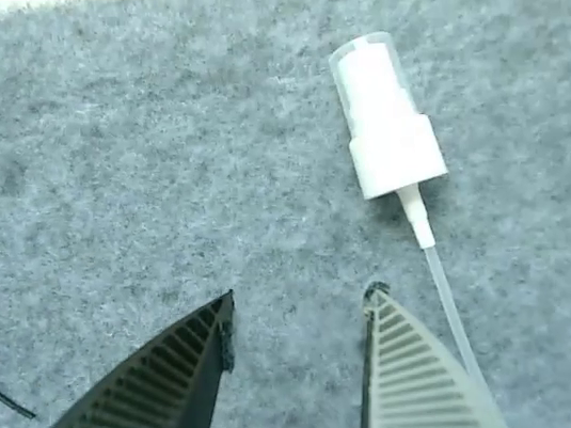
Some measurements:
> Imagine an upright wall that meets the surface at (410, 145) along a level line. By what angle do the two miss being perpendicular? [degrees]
17 degrees
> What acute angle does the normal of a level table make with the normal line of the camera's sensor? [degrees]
7 degrees
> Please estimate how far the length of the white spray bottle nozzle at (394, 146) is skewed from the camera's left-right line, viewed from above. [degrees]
73 degrees
